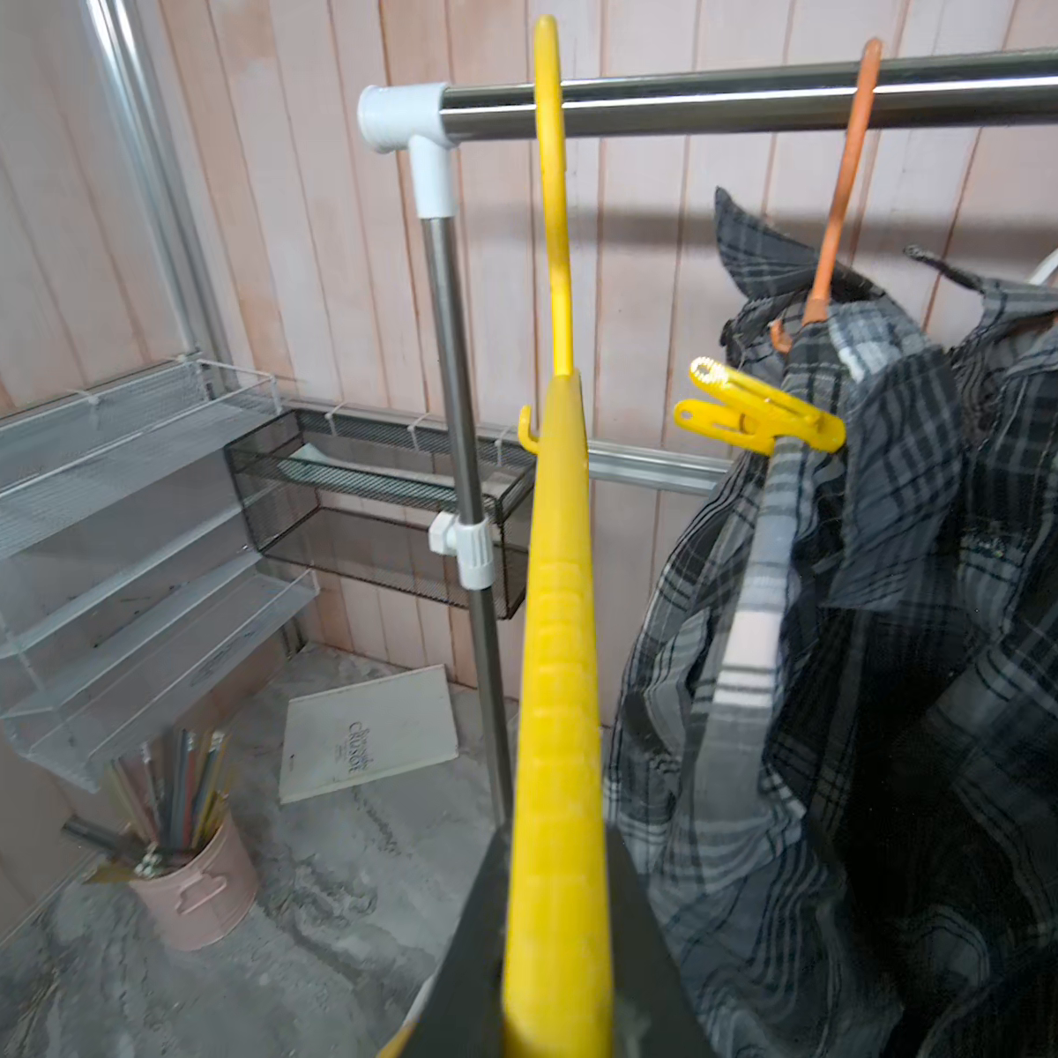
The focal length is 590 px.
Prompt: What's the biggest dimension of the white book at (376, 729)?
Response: ~219mm

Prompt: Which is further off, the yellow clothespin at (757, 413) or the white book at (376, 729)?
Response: The white book

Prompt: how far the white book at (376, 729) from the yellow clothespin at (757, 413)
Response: ~734mm

